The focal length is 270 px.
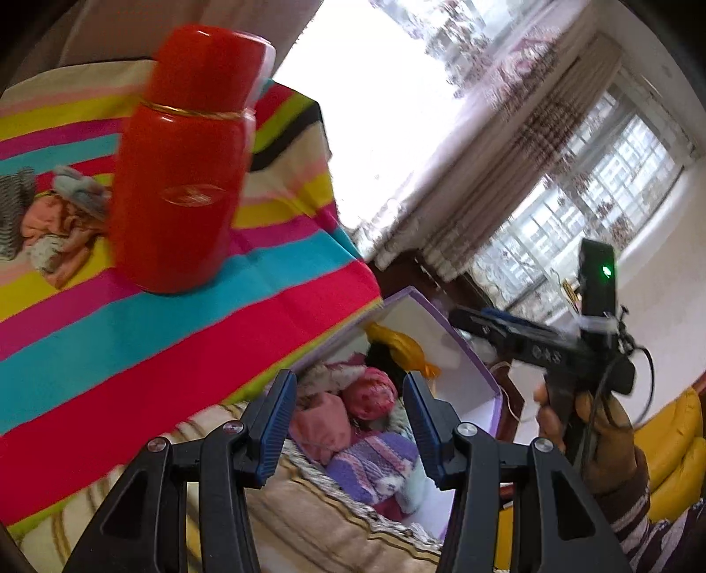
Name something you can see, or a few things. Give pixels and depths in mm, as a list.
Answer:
- striped tan cloth (309,511): 118 mm
- tall red bottle (185,168): 142 mm
- bright striped cover (133,353): 168 mm

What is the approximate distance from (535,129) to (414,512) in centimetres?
184.8

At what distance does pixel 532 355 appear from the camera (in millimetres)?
140

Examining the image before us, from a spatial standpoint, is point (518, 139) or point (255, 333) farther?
point (518, 139)

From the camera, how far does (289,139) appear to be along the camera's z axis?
384mm

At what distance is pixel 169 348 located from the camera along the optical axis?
0.624 ft

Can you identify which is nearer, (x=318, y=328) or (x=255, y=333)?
(x=255, y=333)

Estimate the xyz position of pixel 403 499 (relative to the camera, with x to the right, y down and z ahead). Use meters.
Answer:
(0.066, 0.238, 0.260)

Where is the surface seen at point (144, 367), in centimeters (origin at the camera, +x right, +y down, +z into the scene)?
(-16.3, 5.2, 16.8)

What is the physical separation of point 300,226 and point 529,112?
5.379ft

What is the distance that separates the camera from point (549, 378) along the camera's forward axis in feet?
0.561

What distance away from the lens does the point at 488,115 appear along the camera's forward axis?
2.583 ft

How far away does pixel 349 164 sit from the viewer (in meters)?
1.033

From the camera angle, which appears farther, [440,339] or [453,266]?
[453,266]

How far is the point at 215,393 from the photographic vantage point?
19.1 cm

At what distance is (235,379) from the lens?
208 mm

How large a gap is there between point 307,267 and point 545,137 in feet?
5.578

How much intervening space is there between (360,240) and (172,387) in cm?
127.3
